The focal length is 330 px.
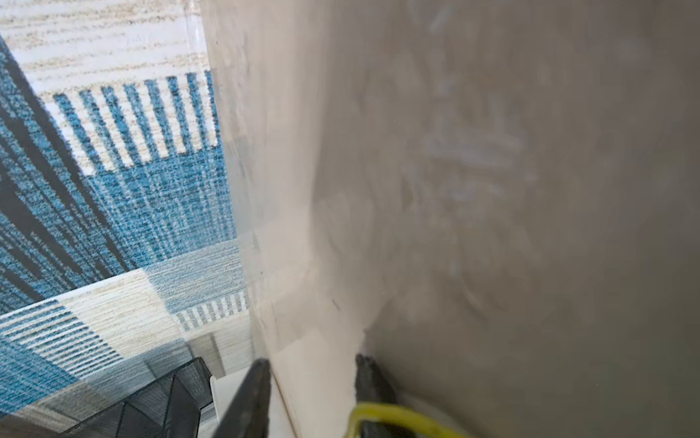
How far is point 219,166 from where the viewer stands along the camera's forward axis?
0.30m

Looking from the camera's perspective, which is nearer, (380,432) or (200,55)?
(380,432)

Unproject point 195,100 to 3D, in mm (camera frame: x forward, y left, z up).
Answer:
(239, 118, 85)

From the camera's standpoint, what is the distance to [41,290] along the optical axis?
0.30 meters

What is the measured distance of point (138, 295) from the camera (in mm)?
387

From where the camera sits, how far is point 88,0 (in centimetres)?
16.2

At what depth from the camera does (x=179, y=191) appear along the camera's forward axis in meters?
0.30

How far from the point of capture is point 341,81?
0.07m

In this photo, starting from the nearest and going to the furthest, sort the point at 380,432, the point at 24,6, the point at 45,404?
the point at 380,432, the point at 24,6, the point at 45,404

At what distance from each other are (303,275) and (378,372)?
0.06m

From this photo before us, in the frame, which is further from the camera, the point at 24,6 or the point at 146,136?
the point at 146,136

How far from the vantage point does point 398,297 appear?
77mm

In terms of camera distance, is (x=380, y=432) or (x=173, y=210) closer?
(x=380, y=432)

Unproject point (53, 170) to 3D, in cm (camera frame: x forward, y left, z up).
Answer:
(22.2, 21.9, 3.3)

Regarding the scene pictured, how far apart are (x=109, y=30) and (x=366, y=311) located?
21.2 cm

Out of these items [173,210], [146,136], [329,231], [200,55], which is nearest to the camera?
[329,231]

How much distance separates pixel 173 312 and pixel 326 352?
1.286ft

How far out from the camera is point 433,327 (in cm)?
6.9

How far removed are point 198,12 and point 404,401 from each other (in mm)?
224

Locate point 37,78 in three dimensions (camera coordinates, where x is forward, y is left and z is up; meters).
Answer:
(0.177, 0.188, 0.079)

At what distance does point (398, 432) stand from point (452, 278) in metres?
0.03

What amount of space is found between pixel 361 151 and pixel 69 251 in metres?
0.34

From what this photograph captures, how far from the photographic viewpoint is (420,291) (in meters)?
0.07
